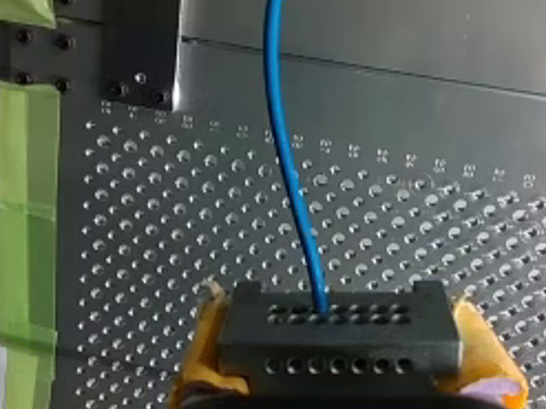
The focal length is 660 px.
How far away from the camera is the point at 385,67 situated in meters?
0.441

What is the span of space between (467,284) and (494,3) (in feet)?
0.622

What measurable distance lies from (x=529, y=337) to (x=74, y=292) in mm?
348

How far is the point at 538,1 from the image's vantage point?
0.410m

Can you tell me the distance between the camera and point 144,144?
0.492m

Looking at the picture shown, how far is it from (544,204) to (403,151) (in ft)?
0.335

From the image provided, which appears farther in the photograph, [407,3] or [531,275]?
[531,275]

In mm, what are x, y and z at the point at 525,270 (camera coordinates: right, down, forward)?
(176, 46, 453)

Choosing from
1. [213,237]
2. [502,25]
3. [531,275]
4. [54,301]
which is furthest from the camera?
[54,301]

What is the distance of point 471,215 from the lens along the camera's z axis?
1.482 ft

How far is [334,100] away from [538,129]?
5.35 inches

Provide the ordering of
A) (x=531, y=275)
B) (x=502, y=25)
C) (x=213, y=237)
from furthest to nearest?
(x=213, y=237) → (x=531, y=275) → (x=502, y=25)

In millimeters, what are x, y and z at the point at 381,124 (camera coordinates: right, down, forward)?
(74, -54, 451)

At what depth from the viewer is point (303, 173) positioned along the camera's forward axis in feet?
1.545

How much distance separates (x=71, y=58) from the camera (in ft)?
1.600

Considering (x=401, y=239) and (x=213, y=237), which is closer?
(x=401, y=239)

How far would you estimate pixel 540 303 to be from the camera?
17.96 inches

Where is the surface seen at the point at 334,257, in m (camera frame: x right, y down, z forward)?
(0.045, 0.039, 0.481)

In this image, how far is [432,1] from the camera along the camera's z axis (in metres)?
0.424

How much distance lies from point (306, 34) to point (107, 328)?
0.908 ft

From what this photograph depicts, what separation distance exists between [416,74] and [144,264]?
24.6 centimetres

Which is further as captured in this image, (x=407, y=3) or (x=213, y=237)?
(x=213, y=237)

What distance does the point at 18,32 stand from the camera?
490 millimetres
